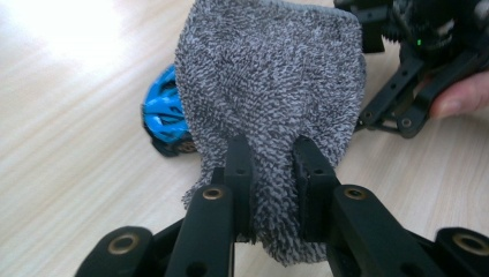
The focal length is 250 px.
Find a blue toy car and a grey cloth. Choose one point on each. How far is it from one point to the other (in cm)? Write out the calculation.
Blue toy car: at (164, 119), depth ≈ 17.6 cm
Grey cloth: at (270, 62), depth ≈ 12.9 cm
Offset across the image ≈ 7.4 cm
Depth offset = 17.6 - 12.9 = 4.7 cm
Total distance = √(offset across the image² + depth offset²) = √(7.4² + 4.7²) = 8.8 cm
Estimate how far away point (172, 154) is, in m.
0.180
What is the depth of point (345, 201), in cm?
6.7
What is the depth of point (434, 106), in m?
0.147
